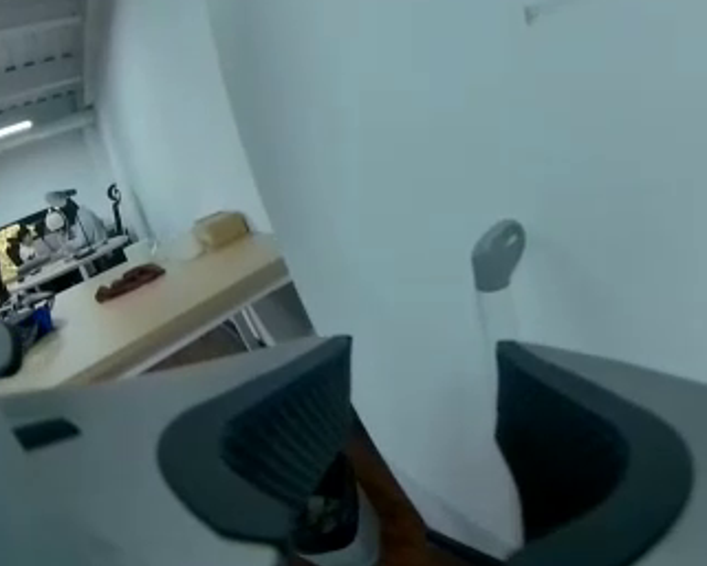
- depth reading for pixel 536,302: 8.5 inches.
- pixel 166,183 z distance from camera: 76.0 inches.
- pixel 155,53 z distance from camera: 49.2 inches.
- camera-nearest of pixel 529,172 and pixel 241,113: Pixel 529,172.
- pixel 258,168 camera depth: 15.5 inches.
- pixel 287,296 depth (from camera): 49.2 inches.
